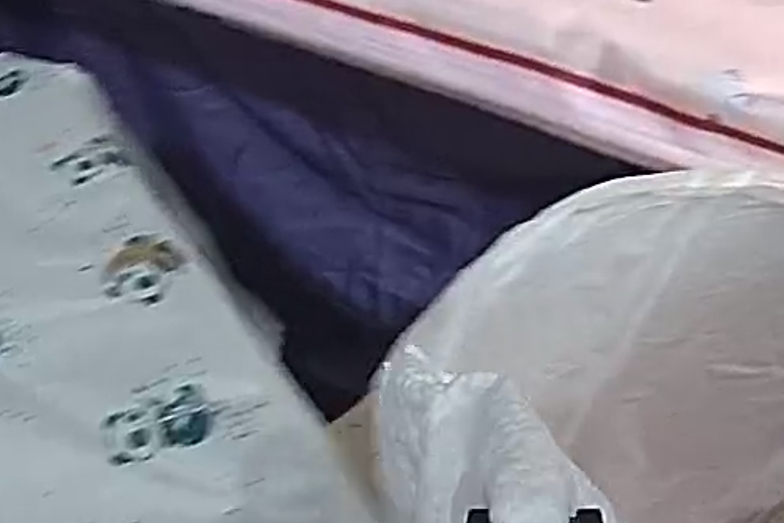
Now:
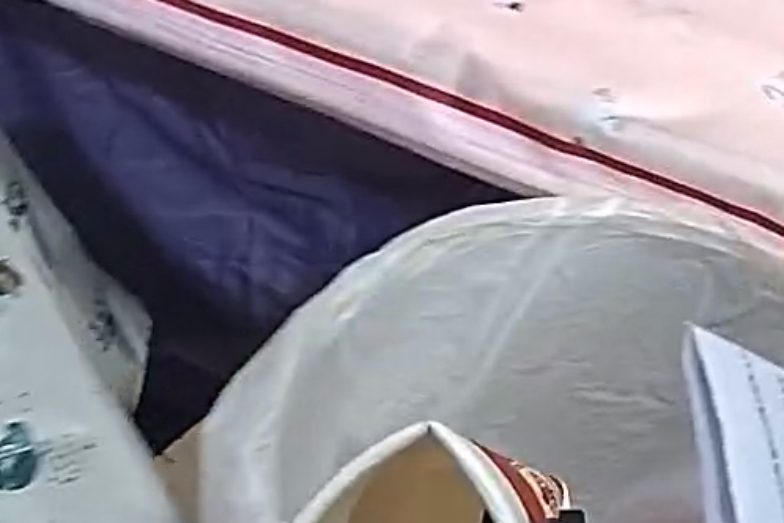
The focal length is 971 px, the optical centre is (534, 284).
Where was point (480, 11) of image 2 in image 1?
[612, 3]
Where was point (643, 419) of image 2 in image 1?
[776, 390]
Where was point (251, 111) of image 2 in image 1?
[380, 119]
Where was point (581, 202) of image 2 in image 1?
[718, 174]
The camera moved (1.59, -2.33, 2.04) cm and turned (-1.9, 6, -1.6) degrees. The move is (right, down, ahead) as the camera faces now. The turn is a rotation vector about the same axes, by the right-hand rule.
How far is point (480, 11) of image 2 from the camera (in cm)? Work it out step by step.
In image 1: (612, 3)
Lens distortion: too large to triangulate
Depth ≈ 36.9 cm
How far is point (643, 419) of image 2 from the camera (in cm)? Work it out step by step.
In image 1: (776, 390)
Lens distortion: small
Corrected for the turn = (776, 390) rotated by (1.9, -6, 1.6) degrees = (667, 361)
Shift in y = 361 − 419 = -58 px
Pixels from centre = 361 − 284 = 77 px
Depth = (focal length × move down − pixels from centre × move ahead) ÷ shift = (971 × (-2.33) − 77 × 2.04) ÷ (-58) = (-2262.43 − 157.08) ÷ (-58) = -2419.51 ÷ (-58) = 41.7 cm
